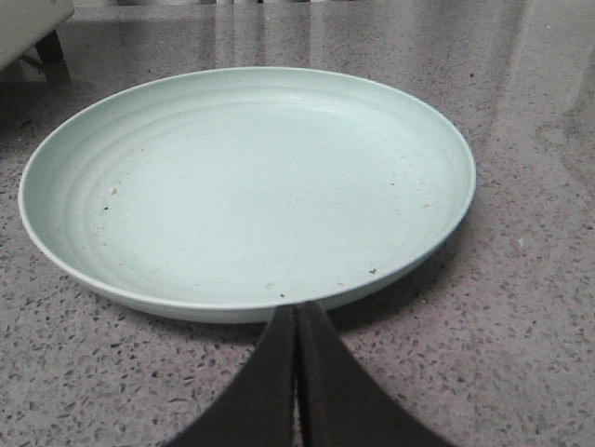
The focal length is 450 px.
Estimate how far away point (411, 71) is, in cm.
36.6
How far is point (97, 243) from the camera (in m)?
0.197
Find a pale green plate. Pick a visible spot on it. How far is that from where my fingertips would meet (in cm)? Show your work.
Where the fingertips would meet: pixel (303, 337), depth ≈ 11.7 cm
Pale green plate: pixel (247, 185), depth ≈ 23.4 cm
Forward = object depth − fingertip depth = 23.4 − 11.7 = 11.7 cm
Right of the fingertips ≈ -2.8 cm
Down from the fingertips ≈ -4.6 cm
Distance = √(forward² + right² + down²) = √(11.7² + (-2.8)² + (-4.6)²) = 12.9 cm
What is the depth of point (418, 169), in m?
0.237
